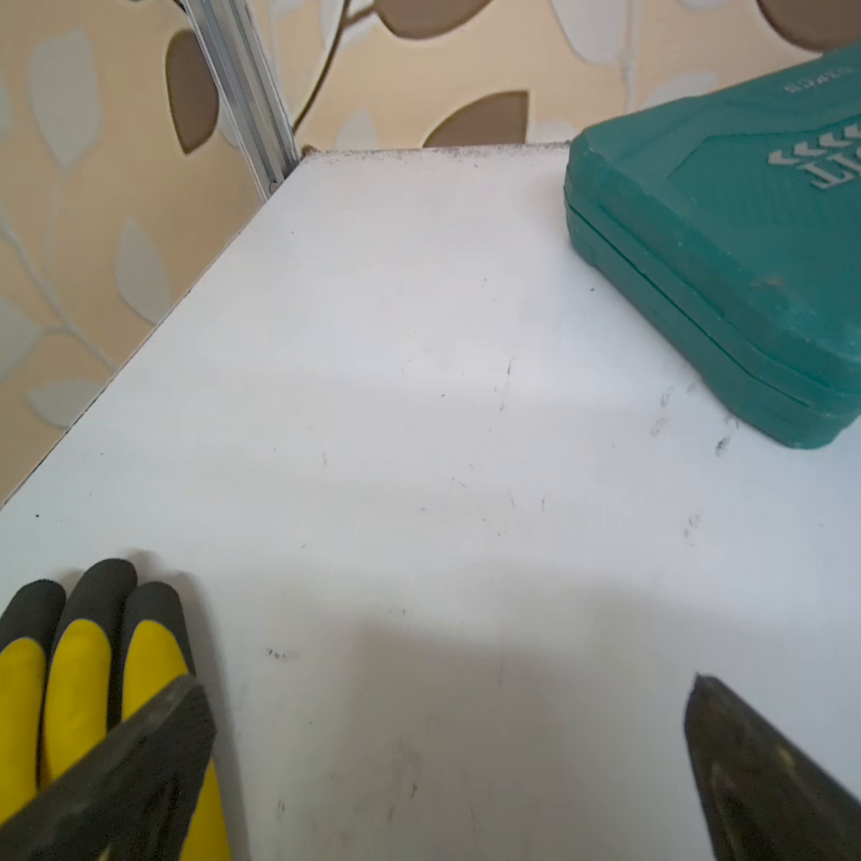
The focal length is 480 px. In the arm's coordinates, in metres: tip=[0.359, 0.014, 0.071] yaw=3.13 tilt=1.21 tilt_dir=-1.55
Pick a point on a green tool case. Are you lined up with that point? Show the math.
Green tool case: at (857, 222)
Where the gripper would land if lowered straight down: (467, 764)
Error right in the picture: about 0.155 m
Error up in the picture: about 0.145 m
Picture right, in the arm's axes = (cos(yaw), sin(yaw)) = (cos(3.13), sin(3.13)) = (-1.000, 0.012)
Picture up, in the arm's axes = (-sin(yaw), cos(yaw)) = (-0.012, -1.000)
Move = error right * picture right + error up * picture up = 0.155 * (-1.000, 0.012) + 0.145 * (-0.012, -1.000) = (-0.157, -0.143) m
Goal = tip + move = (0.359, 0.014) + (-0.157, -0.143) = (0.202, -0.129) m
Distance to move = sqrt((-0.157)^2 + (-0.143)^2) = 0.212 m
Lined up (within 0.02 m)? 0.212 >= 0.02, so no
